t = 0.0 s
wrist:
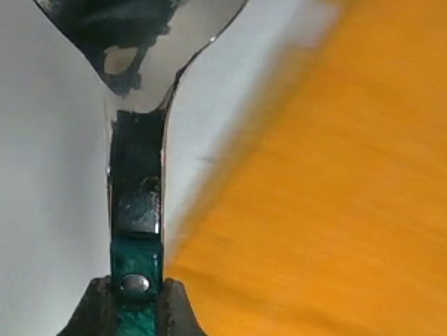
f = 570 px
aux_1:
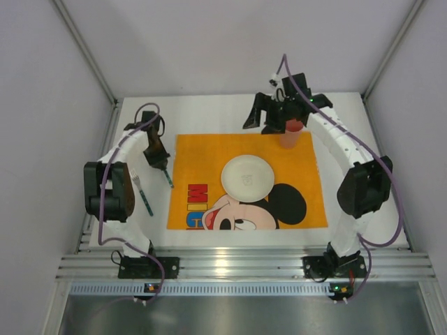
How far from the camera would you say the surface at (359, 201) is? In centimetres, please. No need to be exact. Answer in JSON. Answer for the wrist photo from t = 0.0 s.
{"result_cm": 20}
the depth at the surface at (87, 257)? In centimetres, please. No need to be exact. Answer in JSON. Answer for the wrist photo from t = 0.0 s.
{"result_cm": 20}
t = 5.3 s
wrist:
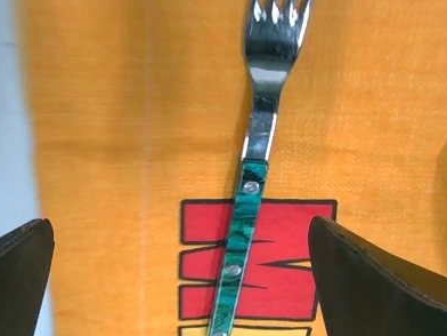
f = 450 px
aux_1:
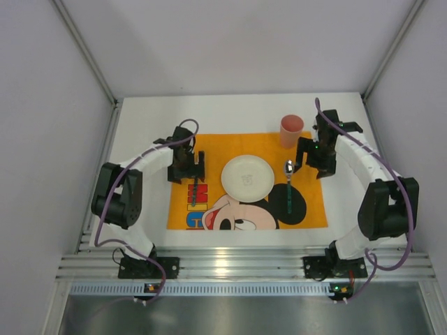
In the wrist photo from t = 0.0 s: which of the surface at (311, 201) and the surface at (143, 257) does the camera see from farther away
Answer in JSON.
{"result": "surface at (311, 201)"}
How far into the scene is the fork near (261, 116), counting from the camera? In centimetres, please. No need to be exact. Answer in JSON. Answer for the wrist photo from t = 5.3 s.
{"result_cm": 19}
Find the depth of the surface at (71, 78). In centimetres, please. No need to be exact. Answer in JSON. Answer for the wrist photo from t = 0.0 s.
{"result_cm": 16}
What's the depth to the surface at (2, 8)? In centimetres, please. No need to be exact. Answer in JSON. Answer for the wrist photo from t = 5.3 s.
{"result_cm": 16}
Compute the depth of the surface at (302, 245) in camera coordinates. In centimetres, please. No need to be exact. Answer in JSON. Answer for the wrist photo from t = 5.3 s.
{"result_cm": 22}
